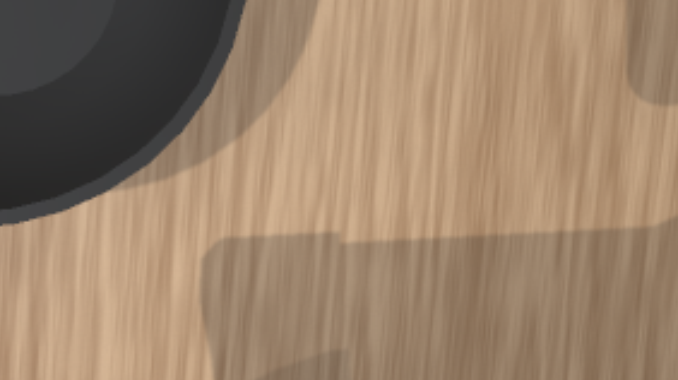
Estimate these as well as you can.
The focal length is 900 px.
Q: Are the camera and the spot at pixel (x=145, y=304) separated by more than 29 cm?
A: no
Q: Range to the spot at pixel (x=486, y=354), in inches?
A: 9.3 in
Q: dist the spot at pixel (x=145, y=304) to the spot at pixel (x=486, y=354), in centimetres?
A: 8.9 cm
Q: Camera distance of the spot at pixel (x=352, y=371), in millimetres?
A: 228 mm
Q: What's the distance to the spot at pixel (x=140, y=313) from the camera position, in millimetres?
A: 215 mm
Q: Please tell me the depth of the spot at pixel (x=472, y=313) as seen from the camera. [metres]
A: 0.235 m
